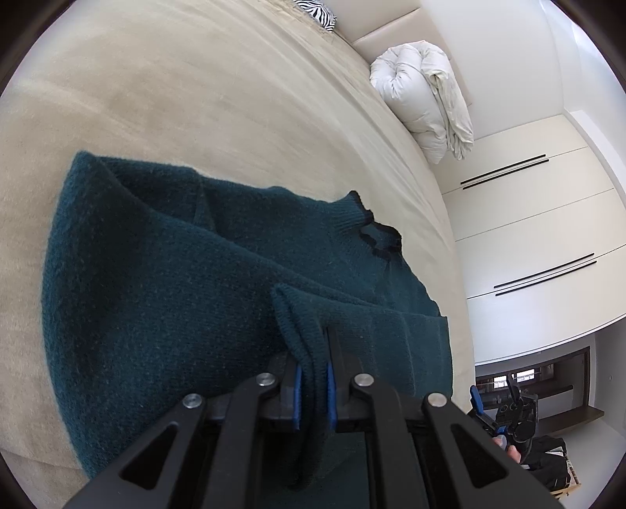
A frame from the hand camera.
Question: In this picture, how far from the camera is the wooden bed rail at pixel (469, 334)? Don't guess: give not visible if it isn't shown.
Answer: not visible

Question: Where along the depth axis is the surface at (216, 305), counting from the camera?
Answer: Around 9.0 cm

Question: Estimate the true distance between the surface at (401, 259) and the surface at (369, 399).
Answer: Around 23.0 cm

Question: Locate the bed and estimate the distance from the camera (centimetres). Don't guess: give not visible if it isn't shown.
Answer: (196, 98), 11.4 cm

